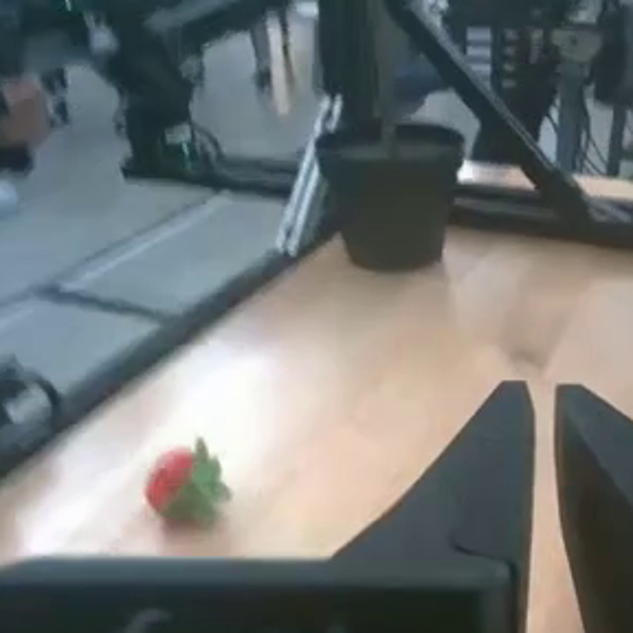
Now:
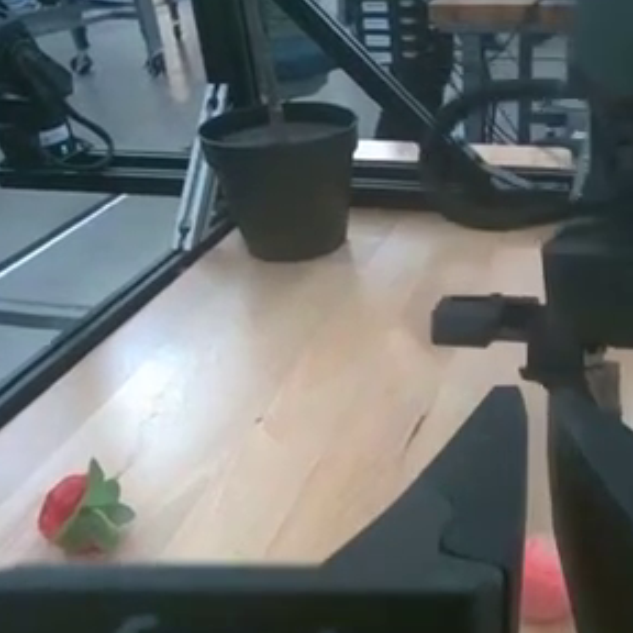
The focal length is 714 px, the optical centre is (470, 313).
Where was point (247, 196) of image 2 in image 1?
[352, 206]
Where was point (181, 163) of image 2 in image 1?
[286, 171]
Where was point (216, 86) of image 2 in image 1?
[332, 100]
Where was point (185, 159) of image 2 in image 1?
[292, 167]
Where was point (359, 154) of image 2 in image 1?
[463, 175]
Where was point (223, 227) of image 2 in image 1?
[326, 233]
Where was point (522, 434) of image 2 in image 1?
on the gripper
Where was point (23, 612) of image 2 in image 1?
on the gripper
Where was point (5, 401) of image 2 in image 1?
[118, 376]
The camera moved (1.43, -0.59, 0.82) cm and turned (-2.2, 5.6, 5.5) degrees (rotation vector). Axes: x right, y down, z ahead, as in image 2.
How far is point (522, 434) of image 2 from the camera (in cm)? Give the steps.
In image 1: it moves with the camera, so can't triangulate
Depth ~ 8.8 cm
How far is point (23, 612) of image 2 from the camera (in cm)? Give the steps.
In image 1: it moves with the camera, so can't triangulate
Depth ~ 3.6 cm
